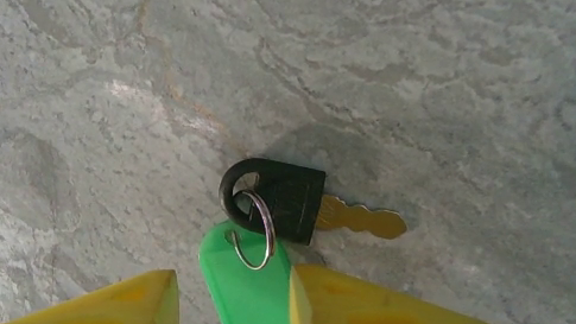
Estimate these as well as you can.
Along the gripper's forward direction, how far do the fingertips have left to the green plastic tag at pixel x=252, y=316?
~1.2 centimeters
Along the gripper's forward direction, how far do the fingertips have left to the key at pixel x=290, y=201?
~1.5 centimeters
Please state the horizontal and vertical adjustment that aligns the gripper's axis with the key at pixel x=290, y=201.
Right 1.2 centimeters, up 1.1 centimeters
Work out how far left or right the green plastic tag at pixel x=252, y=316 is from the claw.
Right 0.5 centimeters
Using the camera on the wrist, should the hand be nudged up or down to point right at the green plastic tag at pixel x=252, y=316?
Down
